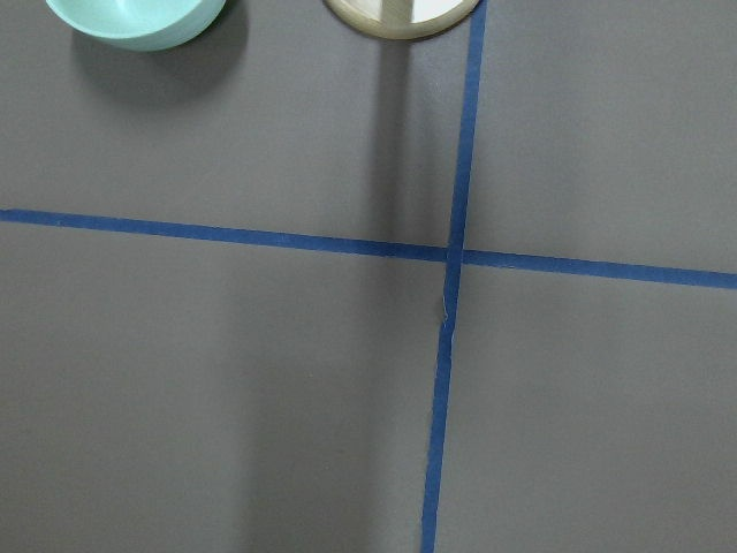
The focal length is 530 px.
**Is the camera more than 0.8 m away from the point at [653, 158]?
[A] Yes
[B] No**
B

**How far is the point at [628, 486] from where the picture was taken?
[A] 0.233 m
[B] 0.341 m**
B

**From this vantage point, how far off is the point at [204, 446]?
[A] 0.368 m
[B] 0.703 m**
A

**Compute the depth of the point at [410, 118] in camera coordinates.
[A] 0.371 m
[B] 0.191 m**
A

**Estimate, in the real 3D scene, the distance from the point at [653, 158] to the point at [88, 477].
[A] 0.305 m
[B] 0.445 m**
B

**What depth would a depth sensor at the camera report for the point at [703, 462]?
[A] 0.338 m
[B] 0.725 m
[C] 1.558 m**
A

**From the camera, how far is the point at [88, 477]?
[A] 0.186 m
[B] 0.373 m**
B

